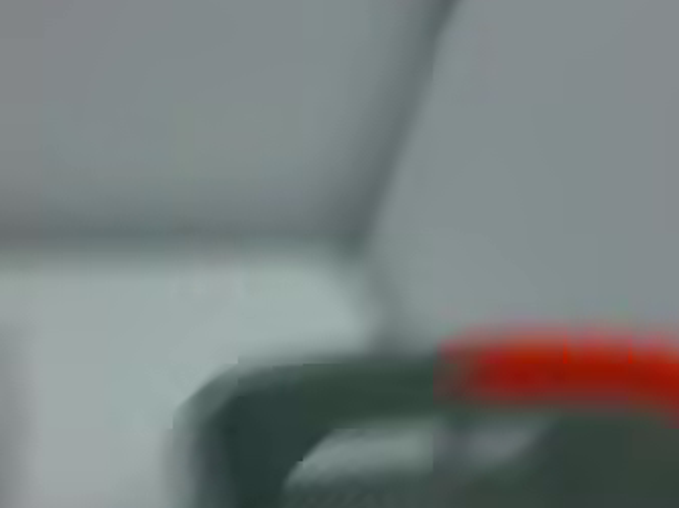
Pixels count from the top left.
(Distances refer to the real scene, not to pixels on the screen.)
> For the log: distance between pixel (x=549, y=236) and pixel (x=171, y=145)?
24.8 cm.
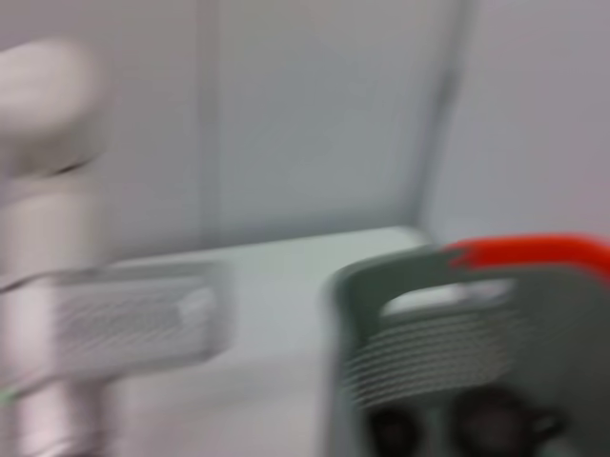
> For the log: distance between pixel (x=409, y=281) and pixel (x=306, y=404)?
18.3 cm.
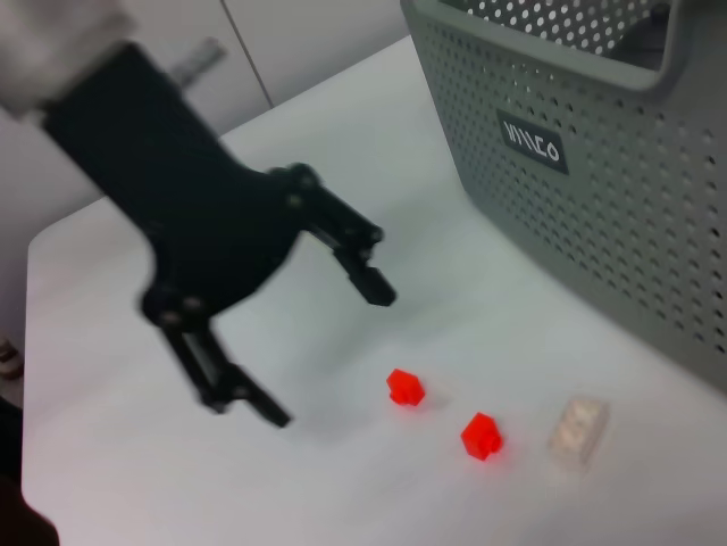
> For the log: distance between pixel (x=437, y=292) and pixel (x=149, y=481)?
20.4 cm.
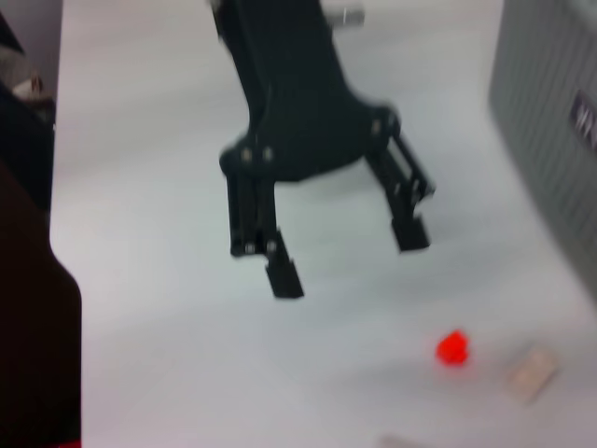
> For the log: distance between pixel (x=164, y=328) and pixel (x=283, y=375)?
8.8 cm.
